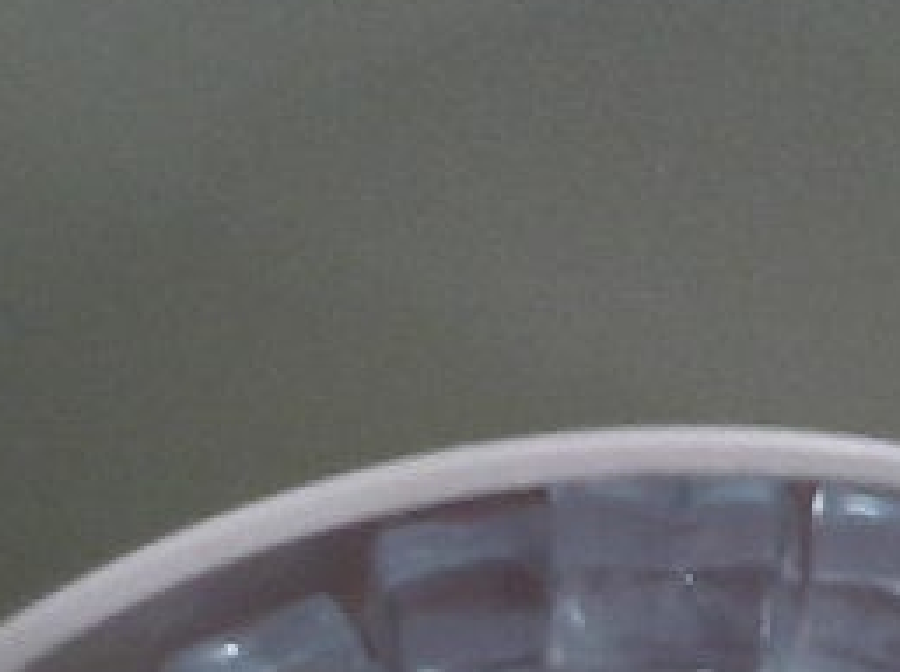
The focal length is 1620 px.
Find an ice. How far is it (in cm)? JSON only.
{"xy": [674, 575], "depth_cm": 16.5}
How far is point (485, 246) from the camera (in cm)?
22.0
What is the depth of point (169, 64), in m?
0.217
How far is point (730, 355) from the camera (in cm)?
22.4
